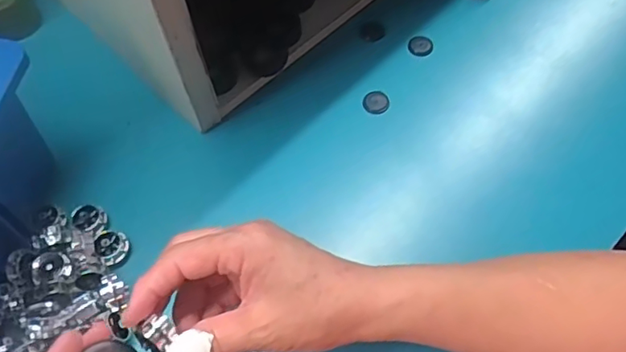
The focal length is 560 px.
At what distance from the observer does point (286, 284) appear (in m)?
0.294

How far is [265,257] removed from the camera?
0.297 metres

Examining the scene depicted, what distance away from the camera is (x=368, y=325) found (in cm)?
30.2

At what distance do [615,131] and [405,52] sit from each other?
1.080 feet

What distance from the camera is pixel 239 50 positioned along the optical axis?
487 millimetres

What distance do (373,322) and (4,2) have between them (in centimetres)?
43.6

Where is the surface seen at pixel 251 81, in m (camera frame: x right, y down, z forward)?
(-0.052, -0.080, 0.476)

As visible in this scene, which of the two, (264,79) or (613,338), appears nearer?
(613,338)

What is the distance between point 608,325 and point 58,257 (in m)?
0.350

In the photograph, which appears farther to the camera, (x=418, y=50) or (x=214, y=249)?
(x=418, y=50)

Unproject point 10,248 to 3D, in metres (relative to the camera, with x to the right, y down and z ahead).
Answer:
(-0.207, 0.050, 0.384)

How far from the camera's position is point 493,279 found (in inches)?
12.45

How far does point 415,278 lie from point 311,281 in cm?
5.9

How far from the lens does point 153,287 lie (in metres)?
0.296

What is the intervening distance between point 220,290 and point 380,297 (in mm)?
99

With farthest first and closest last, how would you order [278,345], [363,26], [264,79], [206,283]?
1. [363,26]
2. [264,79]
3. [206,283]
4. [278,345]

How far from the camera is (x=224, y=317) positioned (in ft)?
0.973

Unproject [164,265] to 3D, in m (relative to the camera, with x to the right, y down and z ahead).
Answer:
(-0.078, 0.047, 0.296)

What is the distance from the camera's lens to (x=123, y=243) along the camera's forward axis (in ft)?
1.320

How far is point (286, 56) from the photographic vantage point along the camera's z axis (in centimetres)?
47.8

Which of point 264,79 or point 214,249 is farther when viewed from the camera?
point 264,79

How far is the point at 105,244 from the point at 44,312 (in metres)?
0.060

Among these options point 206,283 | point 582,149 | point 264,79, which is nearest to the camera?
point 206,283
